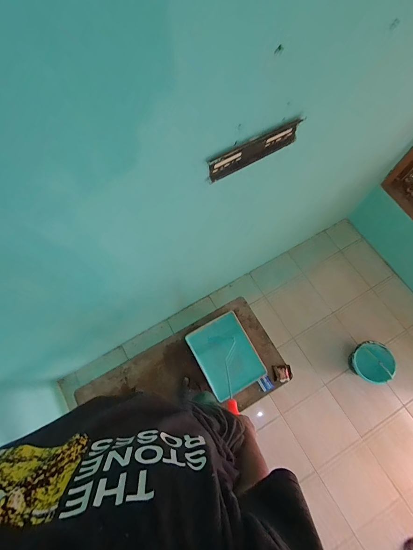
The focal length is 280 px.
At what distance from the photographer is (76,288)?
1.401 m

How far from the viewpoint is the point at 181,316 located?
7.339 feet

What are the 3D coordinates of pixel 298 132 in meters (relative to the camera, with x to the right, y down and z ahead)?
(0.506, -0.782, 1.517)

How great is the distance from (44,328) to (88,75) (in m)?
1.235

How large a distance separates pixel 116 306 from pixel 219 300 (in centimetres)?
88.4

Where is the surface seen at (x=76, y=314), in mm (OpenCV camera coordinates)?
(-717, 220, 1525)

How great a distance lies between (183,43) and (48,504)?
0.777m

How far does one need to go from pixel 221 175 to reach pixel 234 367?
89.4 cm

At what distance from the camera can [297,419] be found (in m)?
2.032

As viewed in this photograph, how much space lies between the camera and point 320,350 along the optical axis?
7.097 ft

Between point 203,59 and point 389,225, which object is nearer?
point 203,59

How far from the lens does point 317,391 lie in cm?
208.2

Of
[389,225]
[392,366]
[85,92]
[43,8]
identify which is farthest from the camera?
[389,225]

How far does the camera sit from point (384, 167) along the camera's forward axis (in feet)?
6.214

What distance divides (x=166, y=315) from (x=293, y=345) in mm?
1046

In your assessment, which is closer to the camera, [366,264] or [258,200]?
[258,200]

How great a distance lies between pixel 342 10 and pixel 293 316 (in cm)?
195.4

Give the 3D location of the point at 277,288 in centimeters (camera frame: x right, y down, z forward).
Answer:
(60.4, 11.7, 234.5)

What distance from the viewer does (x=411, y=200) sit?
1973 millimetres

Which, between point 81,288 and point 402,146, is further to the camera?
point 402,146

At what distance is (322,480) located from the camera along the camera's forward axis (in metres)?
1.922

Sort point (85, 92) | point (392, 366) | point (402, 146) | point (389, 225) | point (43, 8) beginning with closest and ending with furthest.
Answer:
point (43, 8), point (85, 92), point (402, 146), point (392, 366), point (389, 225)

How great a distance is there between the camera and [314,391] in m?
2.084
